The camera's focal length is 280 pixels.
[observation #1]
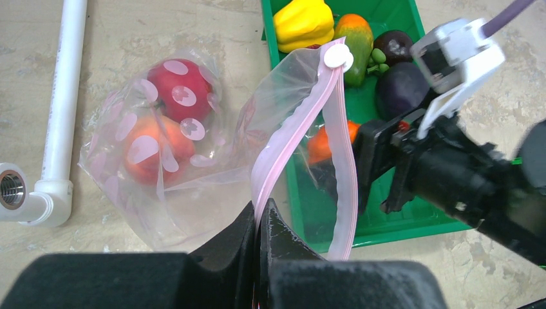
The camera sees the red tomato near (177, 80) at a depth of 29.2 cm.
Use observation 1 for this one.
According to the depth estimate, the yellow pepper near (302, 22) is 37.9 cm from the camera.
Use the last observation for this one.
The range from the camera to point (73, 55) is 34.5 cm.
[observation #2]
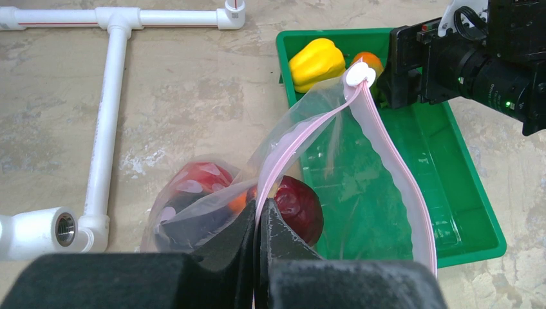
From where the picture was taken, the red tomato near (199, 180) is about 30.3 cm away.
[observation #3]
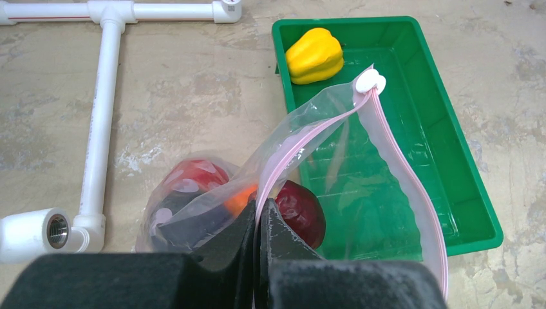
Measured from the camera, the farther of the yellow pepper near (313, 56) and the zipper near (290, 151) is the yellow pepper.
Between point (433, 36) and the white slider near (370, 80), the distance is 48.8 cm.
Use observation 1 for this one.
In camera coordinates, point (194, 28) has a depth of 41.6 cm.
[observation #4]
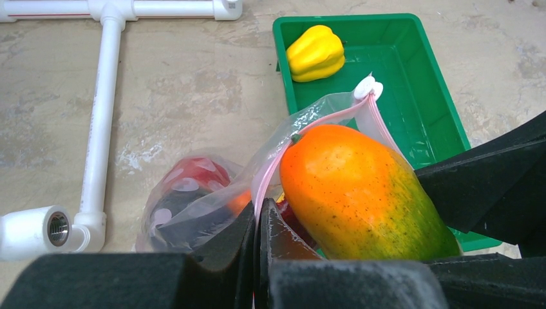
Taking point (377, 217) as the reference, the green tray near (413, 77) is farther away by 35.0 cm.
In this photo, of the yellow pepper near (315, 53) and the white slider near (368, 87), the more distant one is the yellow pepper.
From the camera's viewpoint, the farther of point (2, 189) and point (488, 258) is point (2, 189).
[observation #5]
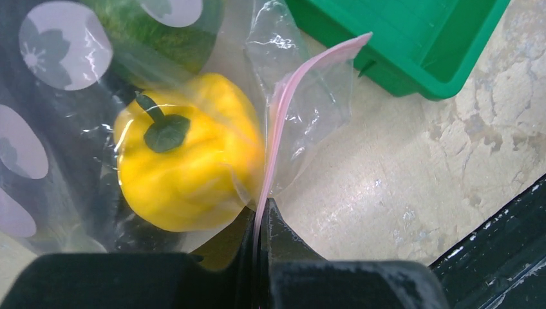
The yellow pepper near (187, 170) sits 11.0 cm from the camera.
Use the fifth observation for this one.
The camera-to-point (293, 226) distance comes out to 24.8 cm.
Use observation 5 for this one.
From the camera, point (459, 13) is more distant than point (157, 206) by 15.2 cm.
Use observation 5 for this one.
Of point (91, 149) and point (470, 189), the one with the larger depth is point (470, 189).
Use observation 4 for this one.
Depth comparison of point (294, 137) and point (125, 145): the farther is point (125, 145).
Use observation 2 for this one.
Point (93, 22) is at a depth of 45.0 cm.
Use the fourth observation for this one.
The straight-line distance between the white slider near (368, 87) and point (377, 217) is 7.9 cm.
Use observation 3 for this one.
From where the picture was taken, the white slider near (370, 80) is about 15.9 cm away.
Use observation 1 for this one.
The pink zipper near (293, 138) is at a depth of 13.3 cm.
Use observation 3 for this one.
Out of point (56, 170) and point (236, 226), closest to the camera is point (236, 226).
